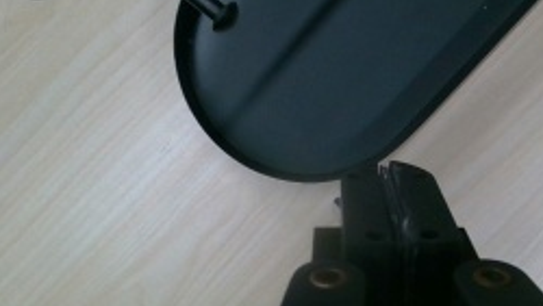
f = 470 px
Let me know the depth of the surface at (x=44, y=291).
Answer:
Around 32.6 centimetres.
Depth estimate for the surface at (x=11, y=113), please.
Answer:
Around 31.8 centimetres.
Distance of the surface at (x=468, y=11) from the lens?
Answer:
Around 28.5 centimetres.
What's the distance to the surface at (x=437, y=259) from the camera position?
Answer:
Around 7.7 centimetres.
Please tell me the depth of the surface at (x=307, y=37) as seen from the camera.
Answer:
Around 29.6 centimetres.
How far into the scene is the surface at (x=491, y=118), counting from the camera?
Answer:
Around 28.9 centimetres.
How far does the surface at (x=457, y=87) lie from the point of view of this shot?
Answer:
Around 28.9 centimetres.
